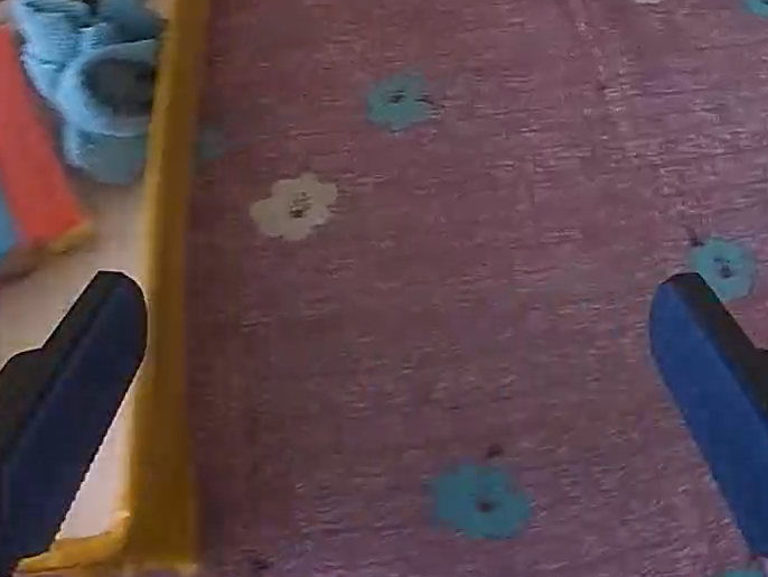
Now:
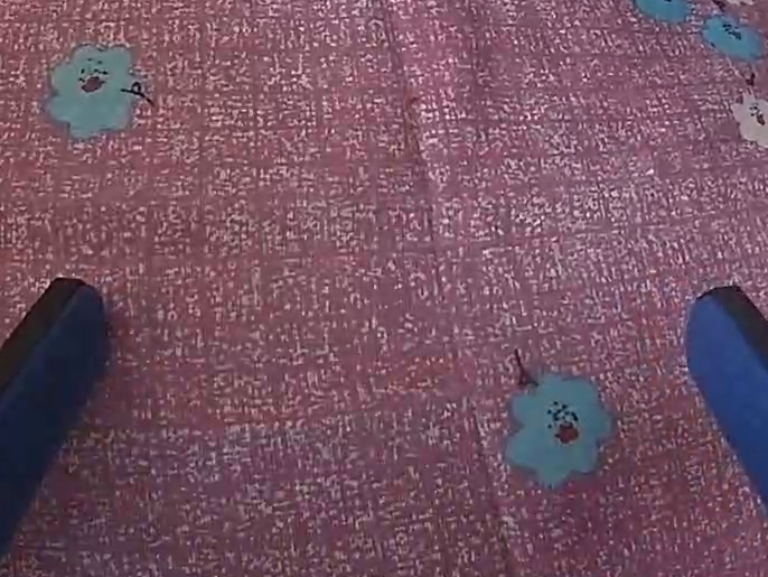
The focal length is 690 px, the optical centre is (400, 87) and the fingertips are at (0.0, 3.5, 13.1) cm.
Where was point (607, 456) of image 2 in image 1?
[754, 287]
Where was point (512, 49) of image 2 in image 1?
[663, 49]
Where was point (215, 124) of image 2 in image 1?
[482, 113]
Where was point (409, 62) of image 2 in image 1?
[596, 64]
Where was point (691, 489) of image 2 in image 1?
out of view
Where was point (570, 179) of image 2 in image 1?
[711, 123]
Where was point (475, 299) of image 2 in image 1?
[659, 196]
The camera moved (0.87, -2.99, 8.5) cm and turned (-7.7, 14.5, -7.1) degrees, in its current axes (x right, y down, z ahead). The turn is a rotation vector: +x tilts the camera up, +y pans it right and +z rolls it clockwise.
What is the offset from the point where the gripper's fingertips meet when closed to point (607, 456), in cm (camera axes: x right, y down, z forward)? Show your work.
Match in image 1: (754, 287)
Lens distortion: large, but it has little effect on this depth
With the camera's turn undone = (754, 287) rotated by (7.7, -14.5, 7.1) degrees = (530, 204)
Shift in y = 204 - 456 = -252 px
Pixels from centre = 204 - 87 = 117 px
Depth = (focal length · move down - pixels from centre · move ahead) / shift = (690 · (-2.99) - 117 · 8.5) / (-252) = (-2063.1 - 994.5) / (-252) = -3057.6 / (-252) = 12.1 cm
Right of the camera ≈ 4.2 cm
Down from the camera ≈ 7.5 cm
From the fingertips = (right, down, depth) - fingertips = (4.2, 7.5, 12.1) - (0.0, 3.5, 13.1) = (4.2, 4.0, -1.0) cm
Between the fingers? no
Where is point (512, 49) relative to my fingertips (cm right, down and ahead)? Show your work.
Match in image 1: (663, 49)
Lens distortion: small
With the camera's turn undone = (663, 49) rotated by (7.7, -14.5, 7.1) degrees = (487, -19)
Shift in y = -19 - 49 = -68 px
Pixels from centre = -19 - 87 = -106 px
Depth = (focal length · move down - pixels from centre · move ahead) / shift = (690 · (-2.99) - (-106) · 8.5) / (-68) = (-2063.1 - (-901)) / (-68) = -1162.1 / (-68) = 17.1 cm
Right of the camera = (x - centre x) · depth / focal length = (512 - 400) · 17.1 / 690 = 2.8 cm
Down from the camera = (y - centre y) · depth / focal length = (49 - 87) · 17.1 / 690 = -0.9 cm
From the fingertips = (right, down, depth) - fingertips = (2.8, -0.9, 17.1) - (0.0, 3.5, 13.1) = (2.8, -4.4, 4.0) cm
Between the fingers? no
